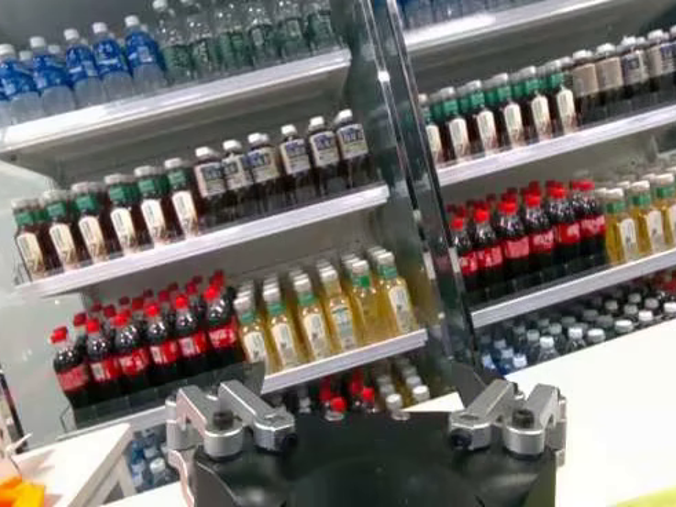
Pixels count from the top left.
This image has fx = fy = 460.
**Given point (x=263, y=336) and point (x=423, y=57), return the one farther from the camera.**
Point (x=423, y=57) is further away.

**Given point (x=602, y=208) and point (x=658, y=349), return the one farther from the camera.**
Point (x=602, y=208) is further away.

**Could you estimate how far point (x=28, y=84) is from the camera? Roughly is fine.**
I'd estimate 101 cm.

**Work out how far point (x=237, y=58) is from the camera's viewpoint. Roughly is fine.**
Close to 108 cm.

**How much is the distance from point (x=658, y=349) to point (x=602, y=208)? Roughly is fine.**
My estimate is 70 cm.

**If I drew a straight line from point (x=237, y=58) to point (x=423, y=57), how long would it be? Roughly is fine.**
50 cm

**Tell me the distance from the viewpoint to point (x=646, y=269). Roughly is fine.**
I'd estimate 115 cm.

